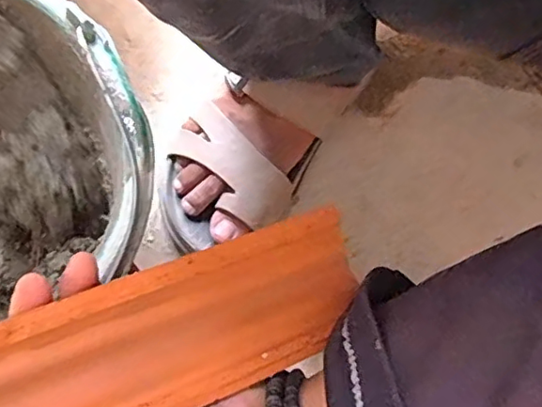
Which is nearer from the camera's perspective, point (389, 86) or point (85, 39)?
point (85, 39)

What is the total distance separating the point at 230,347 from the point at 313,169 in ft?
0.858

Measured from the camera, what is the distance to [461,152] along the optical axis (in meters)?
0.519

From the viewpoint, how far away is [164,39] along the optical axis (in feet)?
1.767

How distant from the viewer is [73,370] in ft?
0.753

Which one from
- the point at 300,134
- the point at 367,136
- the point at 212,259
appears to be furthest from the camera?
the point at 367,136

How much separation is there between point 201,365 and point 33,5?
0.769ft

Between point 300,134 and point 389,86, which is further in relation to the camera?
point 389,86

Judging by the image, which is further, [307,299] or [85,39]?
[85,39]

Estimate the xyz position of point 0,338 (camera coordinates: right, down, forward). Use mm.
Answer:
(-104, 52, 218)

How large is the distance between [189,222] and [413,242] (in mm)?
178

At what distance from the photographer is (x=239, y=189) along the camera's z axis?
437 mm

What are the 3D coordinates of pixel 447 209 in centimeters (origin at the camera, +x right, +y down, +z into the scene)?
(14.2, 0.5, 49.3)

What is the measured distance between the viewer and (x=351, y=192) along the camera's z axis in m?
0.494

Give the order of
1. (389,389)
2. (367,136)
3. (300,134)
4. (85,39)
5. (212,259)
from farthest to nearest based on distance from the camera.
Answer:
1. (367,136)
2. (300,134)
3. (85,39)
4. (212,259)
5. (389,389)

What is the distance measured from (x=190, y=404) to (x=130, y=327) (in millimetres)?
40

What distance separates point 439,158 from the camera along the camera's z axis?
1.690ft

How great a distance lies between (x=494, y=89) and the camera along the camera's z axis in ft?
1.767

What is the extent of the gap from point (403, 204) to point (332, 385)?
282 mm

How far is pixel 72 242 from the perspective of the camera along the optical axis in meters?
0.398

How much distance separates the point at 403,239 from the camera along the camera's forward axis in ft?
1.565

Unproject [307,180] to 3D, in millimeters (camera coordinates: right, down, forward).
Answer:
(29, -18, 489)

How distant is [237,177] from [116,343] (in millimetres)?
218
